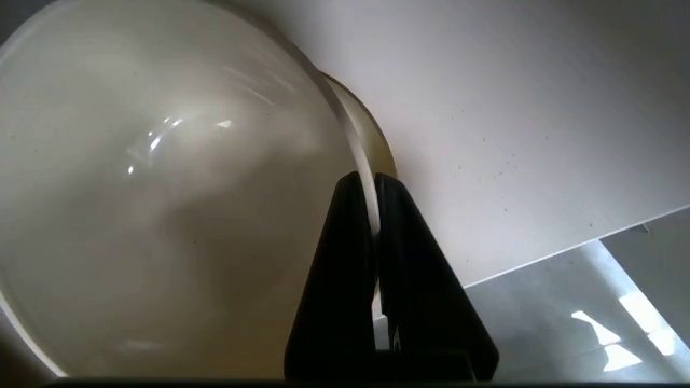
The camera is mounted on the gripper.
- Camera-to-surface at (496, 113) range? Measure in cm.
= 18.3
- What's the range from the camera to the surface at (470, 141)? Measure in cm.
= 18.6
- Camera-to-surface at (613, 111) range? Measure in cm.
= 17.8
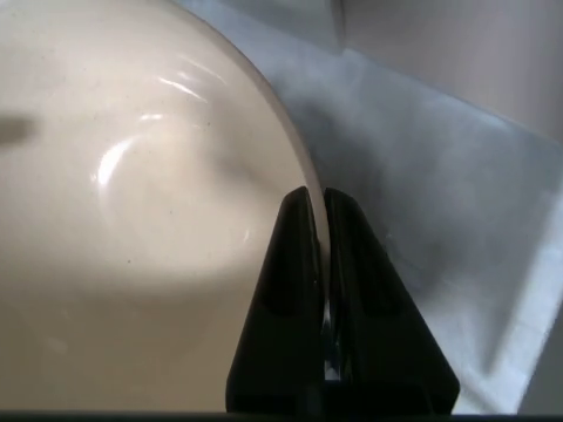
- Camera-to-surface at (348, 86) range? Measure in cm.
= 64.0
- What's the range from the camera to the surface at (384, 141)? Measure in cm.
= 64.1
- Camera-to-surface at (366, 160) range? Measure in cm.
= 65.0
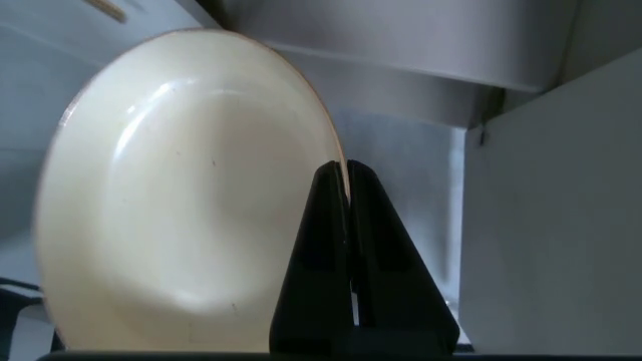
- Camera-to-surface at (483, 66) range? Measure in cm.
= 38.2
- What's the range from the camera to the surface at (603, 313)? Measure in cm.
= 27.4
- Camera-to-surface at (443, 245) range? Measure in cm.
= 80.8
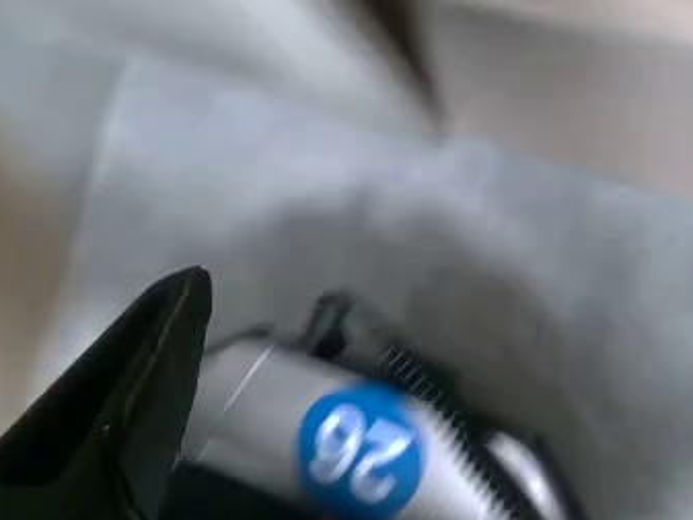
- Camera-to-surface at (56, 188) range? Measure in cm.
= 81.2
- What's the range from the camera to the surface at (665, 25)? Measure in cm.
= 25.3
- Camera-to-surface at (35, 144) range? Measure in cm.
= 77.4
